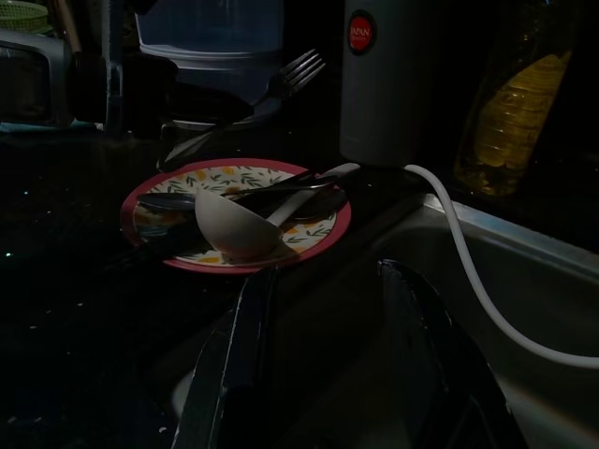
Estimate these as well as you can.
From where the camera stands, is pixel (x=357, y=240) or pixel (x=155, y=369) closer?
pixel (x=155, y=369)
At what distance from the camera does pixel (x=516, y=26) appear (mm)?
389 millimeters
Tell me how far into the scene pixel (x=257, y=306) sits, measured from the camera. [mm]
86 millimeters
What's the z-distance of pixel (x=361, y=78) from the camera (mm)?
453 millimeters
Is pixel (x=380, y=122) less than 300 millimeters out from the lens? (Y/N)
N
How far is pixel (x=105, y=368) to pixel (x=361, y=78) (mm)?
393 millimeters
